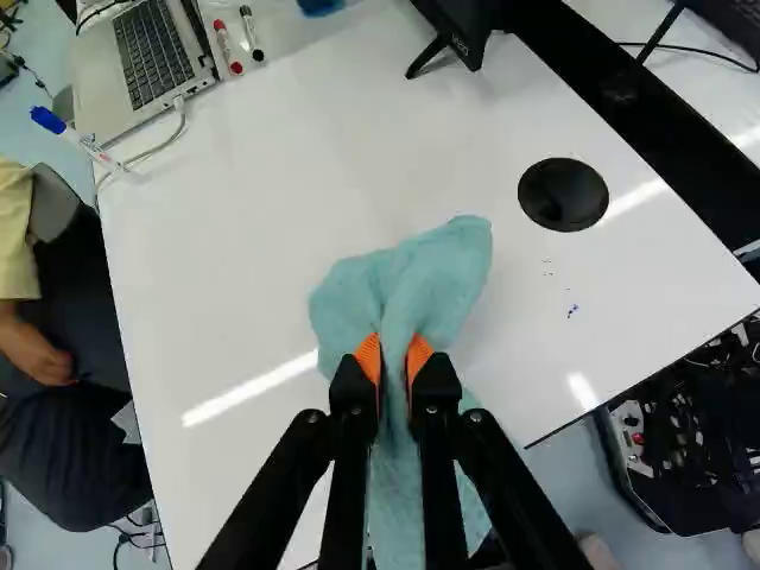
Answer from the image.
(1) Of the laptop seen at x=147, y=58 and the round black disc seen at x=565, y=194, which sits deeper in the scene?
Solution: the laptop
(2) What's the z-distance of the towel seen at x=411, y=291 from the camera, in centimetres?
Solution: 17.8cm
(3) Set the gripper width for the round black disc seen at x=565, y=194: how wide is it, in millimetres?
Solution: 90mm
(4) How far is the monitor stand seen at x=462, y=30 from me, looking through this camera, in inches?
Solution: 11.1in
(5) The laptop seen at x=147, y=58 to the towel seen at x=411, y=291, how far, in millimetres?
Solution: 580mm
